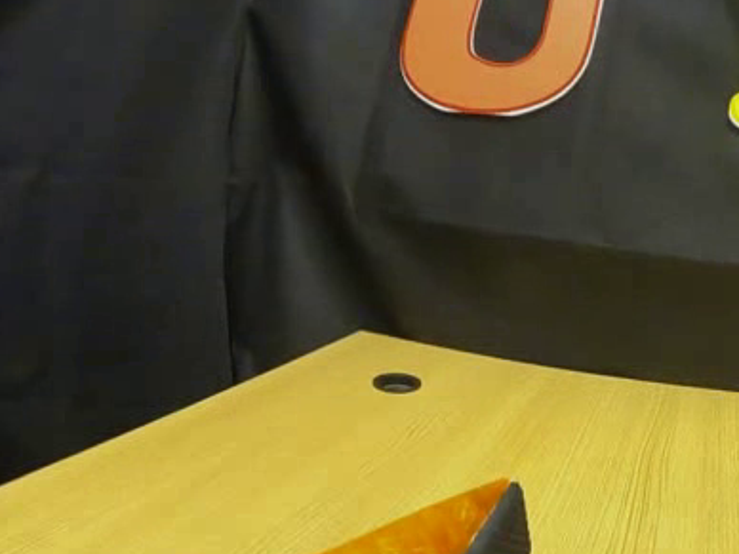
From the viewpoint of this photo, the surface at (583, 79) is 0.63 m away.
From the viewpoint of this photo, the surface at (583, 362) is 0.68 m away.
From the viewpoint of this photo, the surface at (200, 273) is 0.79 m away.
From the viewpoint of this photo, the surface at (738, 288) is 0.57 m away.
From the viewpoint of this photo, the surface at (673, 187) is 0.59 m away.
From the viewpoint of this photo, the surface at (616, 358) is 0.66 m away.
